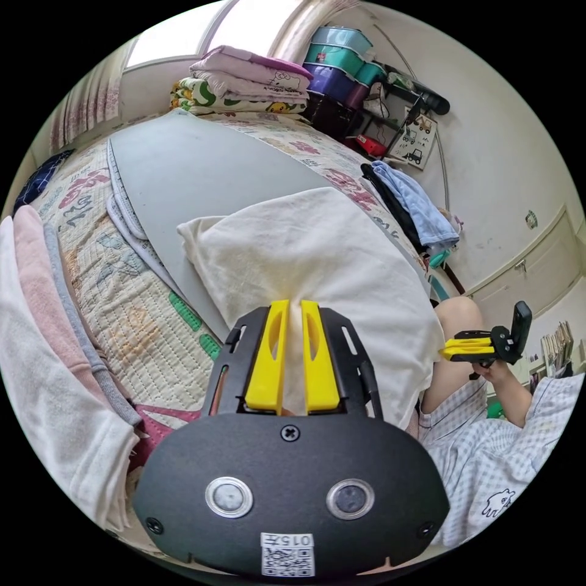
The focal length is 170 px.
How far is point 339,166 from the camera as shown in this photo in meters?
0.632

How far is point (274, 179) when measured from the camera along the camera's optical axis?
14.27 inches

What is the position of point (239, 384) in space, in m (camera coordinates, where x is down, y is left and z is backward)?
(0.037, 0.024, -0.066)

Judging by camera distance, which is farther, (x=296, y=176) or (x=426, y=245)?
(x=426, y=245)

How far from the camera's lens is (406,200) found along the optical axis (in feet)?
1.636

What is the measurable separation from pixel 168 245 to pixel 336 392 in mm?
270

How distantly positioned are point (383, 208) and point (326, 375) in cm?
70.0

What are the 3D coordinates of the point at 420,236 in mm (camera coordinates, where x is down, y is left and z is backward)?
(-221, -450, -488)

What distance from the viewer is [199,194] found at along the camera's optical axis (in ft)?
0.864

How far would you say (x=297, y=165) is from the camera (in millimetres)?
446

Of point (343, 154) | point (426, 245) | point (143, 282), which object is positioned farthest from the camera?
point (343, 154)

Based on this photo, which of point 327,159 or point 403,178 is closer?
point 403,178

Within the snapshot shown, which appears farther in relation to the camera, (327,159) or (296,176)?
(327,159)

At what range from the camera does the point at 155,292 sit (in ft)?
0.625

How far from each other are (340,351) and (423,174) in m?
2.674

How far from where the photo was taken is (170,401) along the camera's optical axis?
0.464 feet

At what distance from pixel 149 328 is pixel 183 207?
0.211 metres

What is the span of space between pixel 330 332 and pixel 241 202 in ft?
0.990

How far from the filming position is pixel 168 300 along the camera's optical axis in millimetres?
192

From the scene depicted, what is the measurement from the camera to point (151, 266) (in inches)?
7.82

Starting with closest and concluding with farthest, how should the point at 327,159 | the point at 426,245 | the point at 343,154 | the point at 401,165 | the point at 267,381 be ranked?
the point at 267,381 → the point at 426,245 → the point at 327,159 → the point at 343,154 → the point at 401,165

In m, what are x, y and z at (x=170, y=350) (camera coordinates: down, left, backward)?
(0.062, 0.149, -0.169)
